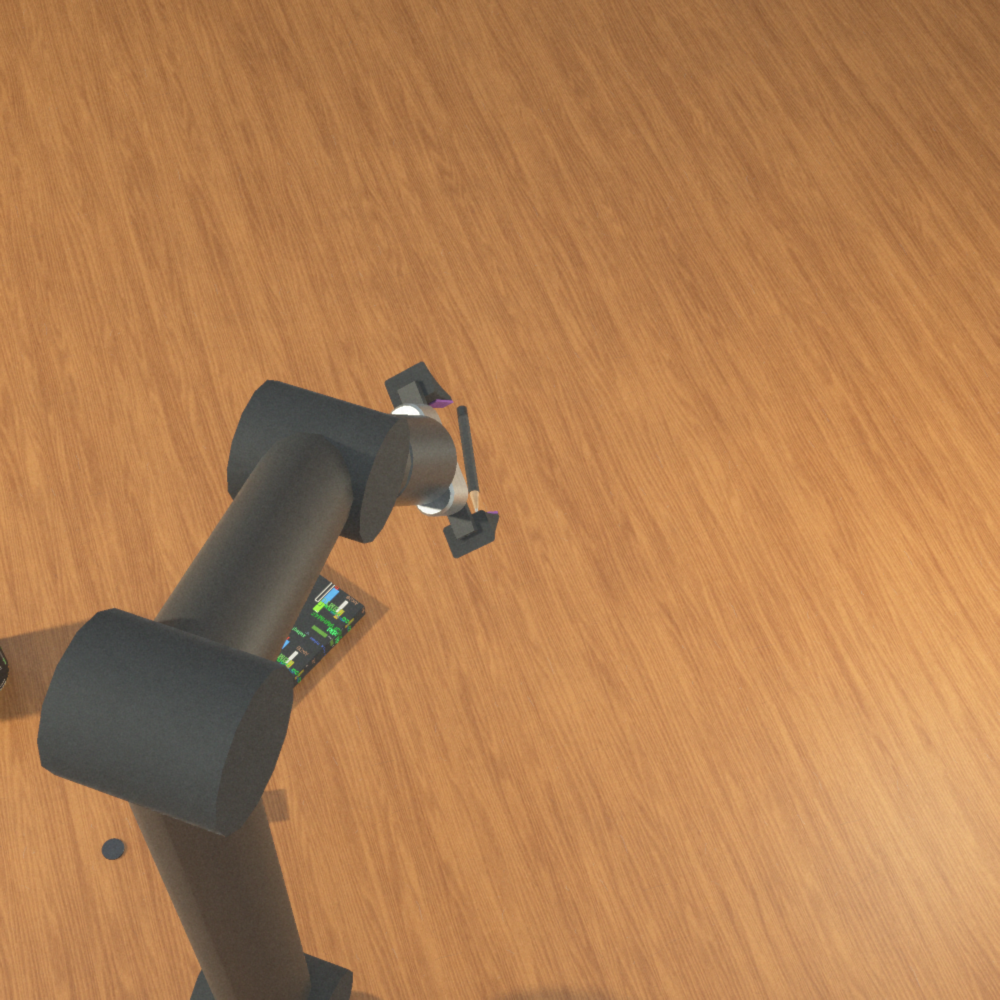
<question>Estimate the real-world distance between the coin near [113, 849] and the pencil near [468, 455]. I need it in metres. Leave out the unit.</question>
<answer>0.51</answer>
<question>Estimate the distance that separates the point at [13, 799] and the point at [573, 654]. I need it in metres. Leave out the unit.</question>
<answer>0.56</answer>
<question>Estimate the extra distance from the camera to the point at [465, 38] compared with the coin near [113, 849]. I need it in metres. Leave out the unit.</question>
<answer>0.66</answer>
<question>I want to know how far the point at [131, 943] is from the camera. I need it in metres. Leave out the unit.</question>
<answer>1.44</answer>
